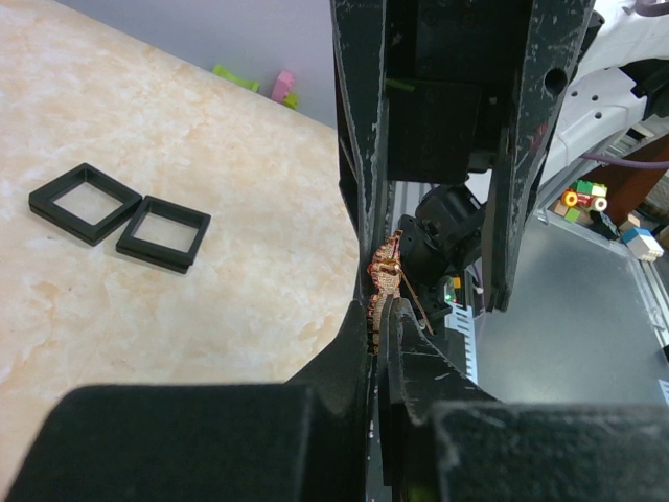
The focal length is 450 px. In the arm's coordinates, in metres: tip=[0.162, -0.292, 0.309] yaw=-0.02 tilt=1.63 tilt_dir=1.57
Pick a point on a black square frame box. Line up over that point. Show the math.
Black square frame box: pixel (90, 232)
Going straight down, the gripper lands: below the picture
Offset right in the picture ≈ -0.186 m
Offset up in the picture ≈ 0.217 m
Picture right, in the arm's axes = (cos(yaw), sin(yaw)) = (cos(-0.02), sin(-0.02)) = (1.000, -0.020)
Picture up, in the arm's axes = (-sin(yaw), cos(yaw)) = (0.020, 1.000)
Move = offset right × picture right + offset up × picture up = -0.186 × (1.000, -0.020) + 0.217 × (0.020, 1.000) = (-0.182, 0.221) m
Target = tip + move = (0.162, -0.292) + (-0.182, 0.221) = (-0.020, -0.071) m
Length of the move = √((-0.182)² + 0.221²) = 0.286 m
Lined up before moving (within 0.02 m)? 0.286 ≥ 0.02, so no
